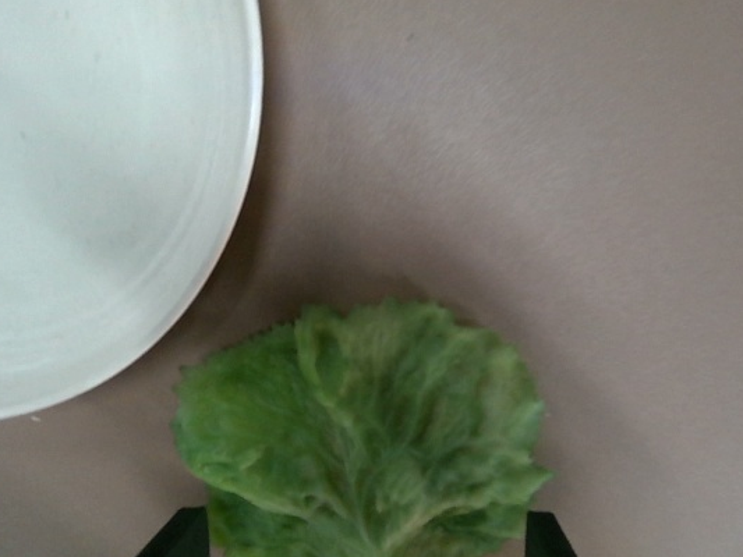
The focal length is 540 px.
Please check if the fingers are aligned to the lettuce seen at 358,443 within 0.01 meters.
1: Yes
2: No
2
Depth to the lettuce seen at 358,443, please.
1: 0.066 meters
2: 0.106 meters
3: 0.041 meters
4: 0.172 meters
4
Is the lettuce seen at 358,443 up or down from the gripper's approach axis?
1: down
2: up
2
